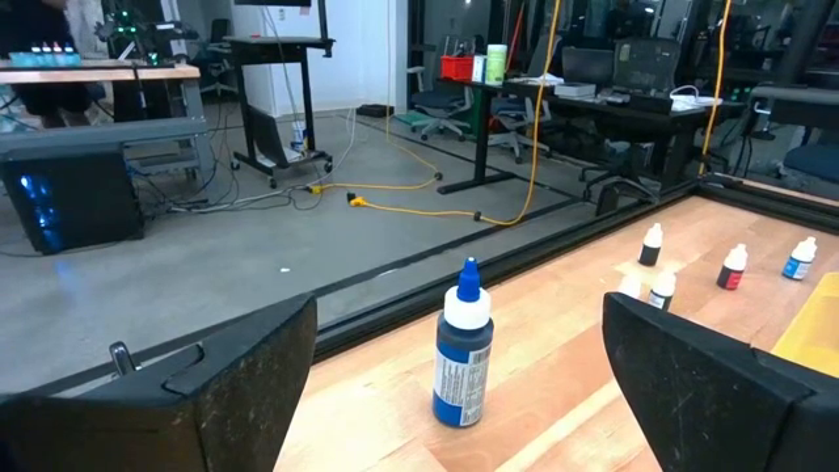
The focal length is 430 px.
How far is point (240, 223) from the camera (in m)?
2.411
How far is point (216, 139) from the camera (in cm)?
358.0
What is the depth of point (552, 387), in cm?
31.6
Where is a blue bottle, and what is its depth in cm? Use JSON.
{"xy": [462, 348], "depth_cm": 24.8}
